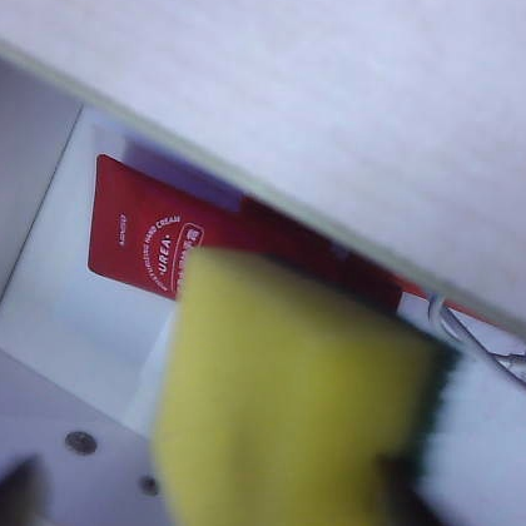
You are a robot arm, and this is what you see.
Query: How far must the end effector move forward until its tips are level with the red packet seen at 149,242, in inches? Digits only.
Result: 4.6
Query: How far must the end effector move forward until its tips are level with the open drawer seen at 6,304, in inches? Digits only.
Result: 5.2
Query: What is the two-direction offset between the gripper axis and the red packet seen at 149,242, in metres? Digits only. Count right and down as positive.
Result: [-0.035, 0.029]
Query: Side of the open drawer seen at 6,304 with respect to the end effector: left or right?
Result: left
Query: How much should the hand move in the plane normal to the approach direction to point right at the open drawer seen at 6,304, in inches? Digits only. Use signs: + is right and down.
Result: [-4.1, 2.8]
